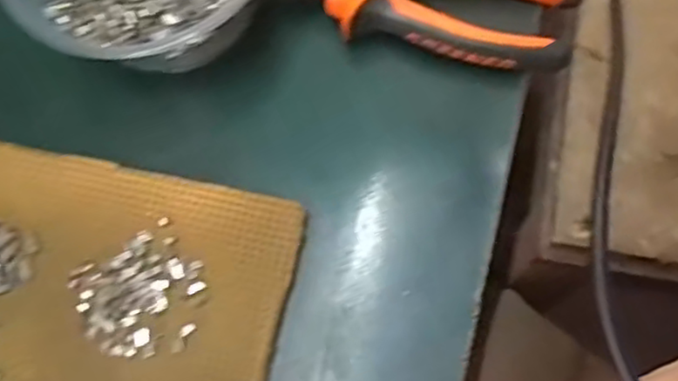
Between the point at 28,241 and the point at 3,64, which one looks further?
the point at 3,64

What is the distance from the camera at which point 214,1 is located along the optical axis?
0.33 metres

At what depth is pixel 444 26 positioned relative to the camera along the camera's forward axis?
33.4cm

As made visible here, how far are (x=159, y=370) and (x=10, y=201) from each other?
0.377 feet

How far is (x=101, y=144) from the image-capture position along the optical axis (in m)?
0.35

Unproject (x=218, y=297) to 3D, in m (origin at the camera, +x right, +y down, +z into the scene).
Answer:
(-0.056, 0.050, 0.313)

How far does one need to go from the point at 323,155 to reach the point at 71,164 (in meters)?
0.13

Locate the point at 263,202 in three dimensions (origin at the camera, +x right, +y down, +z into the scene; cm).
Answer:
(-3.6, 0.6, 32.8)

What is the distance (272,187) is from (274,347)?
76 millimetres

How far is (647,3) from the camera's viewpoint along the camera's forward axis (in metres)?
0.37

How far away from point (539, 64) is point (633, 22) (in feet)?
0.25

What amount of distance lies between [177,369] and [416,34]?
0.20m

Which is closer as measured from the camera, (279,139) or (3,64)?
(279,139)

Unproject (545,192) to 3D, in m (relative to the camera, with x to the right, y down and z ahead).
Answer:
(0.106, 0.001, 0.346)

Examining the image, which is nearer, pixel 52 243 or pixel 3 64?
pixel 52 243

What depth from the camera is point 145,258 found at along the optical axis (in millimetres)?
320

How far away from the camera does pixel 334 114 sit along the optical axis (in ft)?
1.14

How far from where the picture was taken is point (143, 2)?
335mm

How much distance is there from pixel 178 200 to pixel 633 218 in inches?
8.92

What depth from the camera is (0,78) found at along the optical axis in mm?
372

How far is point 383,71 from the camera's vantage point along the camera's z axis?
1.161 ft
